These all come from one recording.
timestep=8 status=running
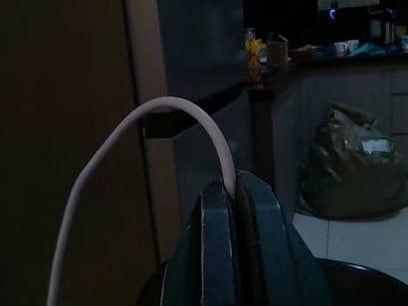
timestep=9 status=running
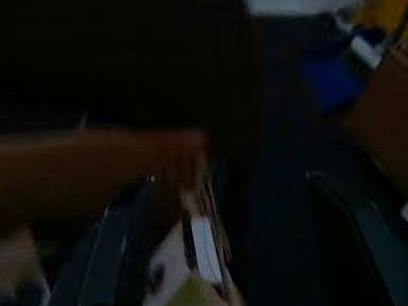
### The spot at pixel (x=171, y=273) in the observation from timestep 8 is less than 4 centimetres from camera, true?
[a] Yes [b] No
b

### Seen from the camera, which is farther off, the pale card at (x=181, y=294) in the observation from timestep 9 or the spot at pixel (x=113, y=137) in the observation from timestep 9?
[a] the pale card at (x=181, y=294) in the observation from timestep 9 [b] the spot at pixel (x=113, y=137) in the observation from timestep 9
b

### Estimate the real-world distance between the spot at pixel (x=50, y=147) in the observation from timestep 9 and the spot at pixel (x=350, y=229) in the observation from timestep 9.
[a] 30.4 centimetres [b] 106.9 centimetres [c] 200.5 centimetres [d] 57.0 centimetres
a

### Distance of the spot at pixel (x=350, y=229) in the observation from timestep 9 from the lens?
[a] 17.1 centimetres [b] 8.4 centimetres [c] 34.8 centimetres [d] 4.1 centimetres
b

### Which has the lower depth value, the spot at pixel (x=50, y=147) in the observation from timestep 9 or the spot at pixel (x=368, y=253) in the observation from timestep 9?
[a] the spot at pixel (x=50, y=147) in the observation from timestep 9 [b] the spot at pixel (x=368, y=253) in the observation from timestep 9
b

